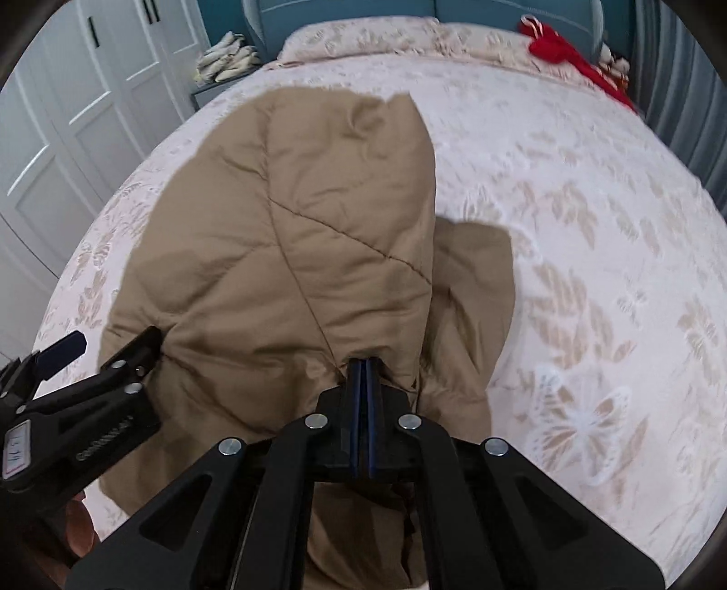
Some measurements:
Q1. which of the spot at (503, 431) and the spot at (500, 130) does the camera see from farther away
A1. the spot at (500, 130)

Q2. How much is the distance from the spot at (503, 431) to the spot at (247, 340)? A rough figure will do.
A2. 0.17 m

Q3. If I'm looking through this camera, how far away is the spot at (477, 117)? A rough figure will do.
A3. 0.40 m

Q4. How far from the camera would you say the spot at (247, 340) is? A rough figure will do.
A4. 0.11 m

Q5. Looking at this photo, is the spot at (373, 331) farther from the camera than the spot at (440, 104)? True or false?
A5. false

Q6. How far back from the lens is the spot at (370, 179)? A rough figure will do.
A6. 0.12 m

